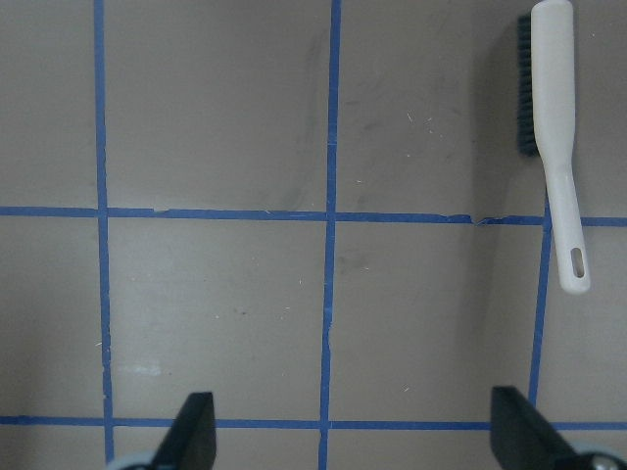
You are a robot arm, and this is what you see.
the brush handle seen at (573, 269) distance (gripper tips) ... 34.1 centimetres
